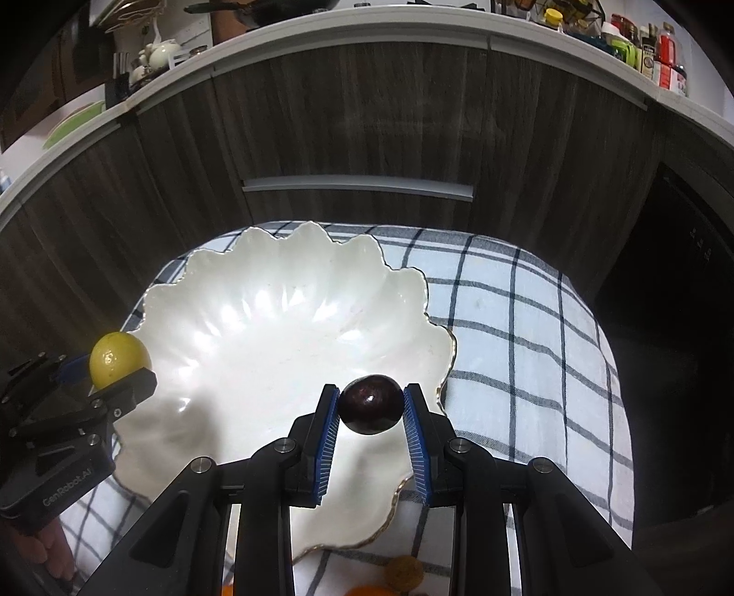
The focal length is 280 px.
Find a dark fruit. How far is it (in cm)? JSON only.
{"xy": [370, 404], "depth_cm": 11.0}
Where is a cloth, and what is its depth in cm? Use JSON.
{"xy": [533, 381], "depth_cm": 21.5}
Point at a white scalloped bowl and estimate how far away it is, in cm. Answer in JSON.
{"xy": [264, 321], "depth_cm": 27.1}
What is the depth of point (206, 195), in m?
0.698
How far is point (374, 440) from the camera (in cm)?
18.7
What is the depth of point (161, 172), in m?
0.637
